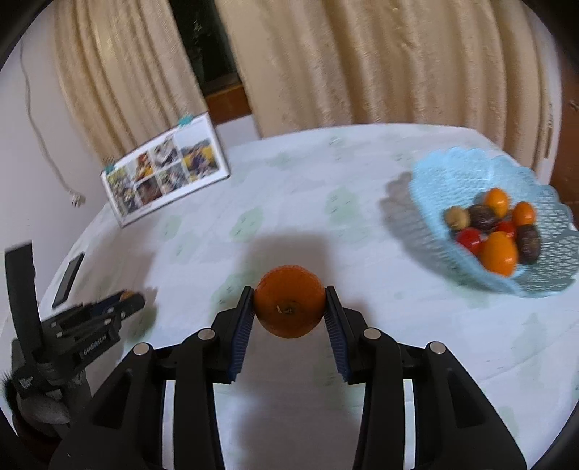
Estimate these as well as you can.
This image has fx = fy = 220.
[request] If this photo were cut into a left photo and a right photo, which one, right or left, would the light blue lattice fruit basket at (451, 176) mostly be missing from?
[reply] left
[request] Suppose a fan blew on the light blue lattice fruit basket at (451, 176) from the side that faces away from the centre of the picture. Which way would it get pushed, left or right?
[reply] left
